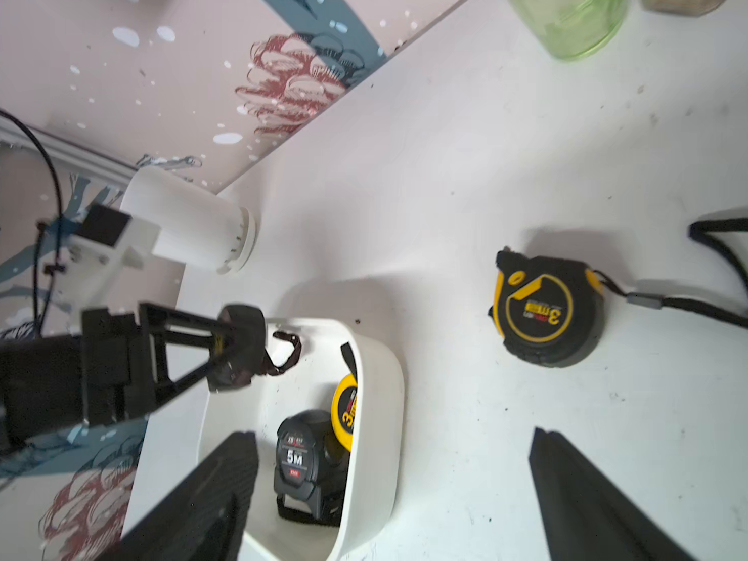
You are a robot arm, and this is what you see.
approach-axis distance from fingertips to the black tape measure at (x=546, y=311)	10.3 cm
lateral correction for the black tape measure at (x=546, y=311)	Right
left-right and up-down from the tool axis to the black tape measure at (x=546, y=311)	Right: 8.9 cm and down: 2.9 cm
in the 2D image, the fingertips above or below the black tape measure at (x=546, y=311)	Below
